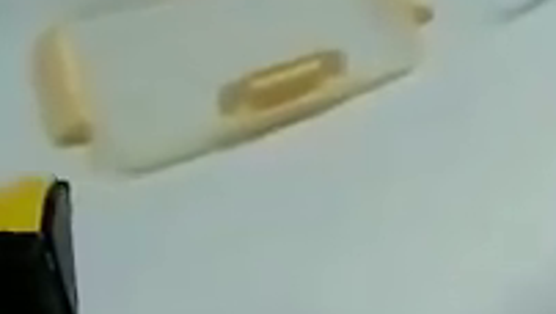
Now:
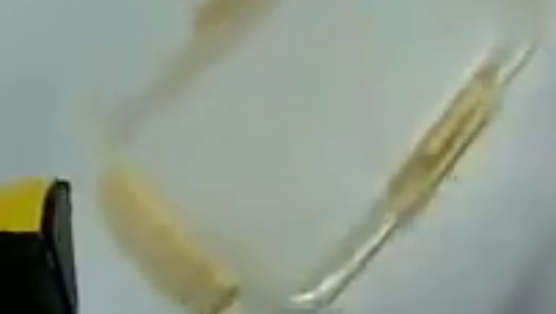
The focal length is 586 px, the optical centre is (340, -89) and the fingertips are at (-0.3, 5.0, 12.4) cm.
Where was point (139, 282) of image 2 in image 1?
[33, 105]
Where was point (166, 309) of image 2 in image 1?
[38, 129]
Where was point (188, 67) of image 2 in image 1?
out of view
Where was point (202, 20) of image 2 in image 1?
out of view
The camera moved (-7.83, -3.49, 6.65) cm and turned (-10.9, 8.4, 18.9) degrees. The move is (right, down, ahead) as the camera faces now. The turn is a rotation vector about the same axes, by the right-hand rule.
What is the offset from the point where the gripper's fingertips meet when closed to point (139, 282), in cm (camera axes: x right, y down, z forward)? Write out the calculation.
Same point in image 1: (33, 105)
Lens distortion: too large to triangulate
Depth ≈ 16.9 cm
Right of the camera ≈ -7.2 cm
Down from the camera ≈ 13.2 cm
Offset = (right, down, depth) - fingertips = (-7.2, 13.2, 16.9) - (-0.3, 5.0, 12.4) = (-6.9, 8.2, 4.5) cm
Would the fingertips close on that exact spot? no
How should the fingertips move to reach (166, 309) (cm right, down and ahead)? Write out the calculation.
Same point in image 1: (38, 129)
Lens distortion: too large to triangulate
Depth ≈ 16.2 cm
Right of the camera ≈ -6.0 cm
Down from the camera ≈ 13.8 cm
Offset = (right, down, depth) - fingertips = (-6.0, 13.8, 16.2) - (-0.3, 5.0, 12.4) = (-5.7, 8.8, 3.8) cm
Would the fingertips close on that exact spot? no
